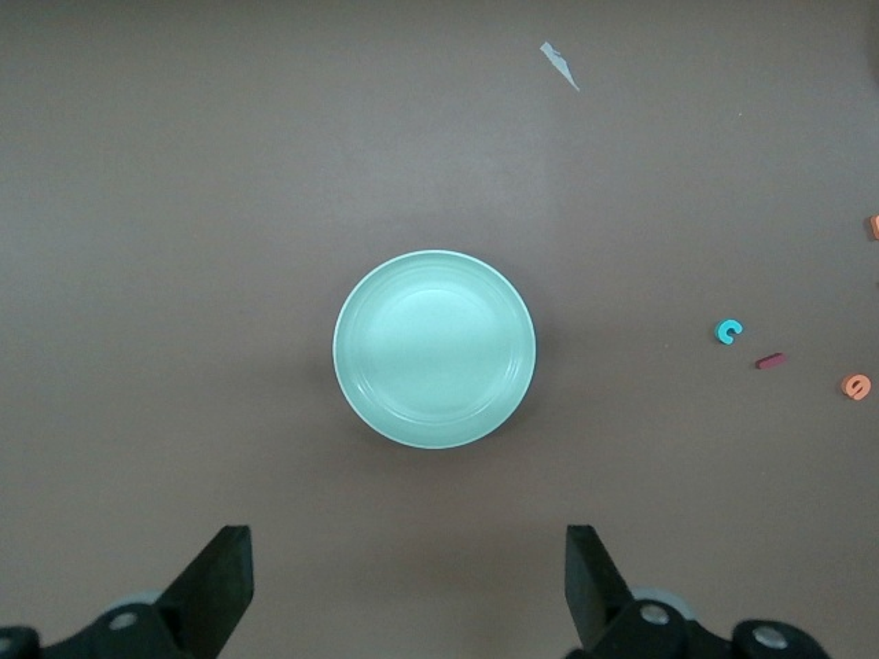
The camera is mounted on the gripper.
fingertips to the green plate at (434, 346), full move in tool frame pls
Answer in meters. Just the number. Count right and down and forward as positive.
0.000, -0.017, 0.383

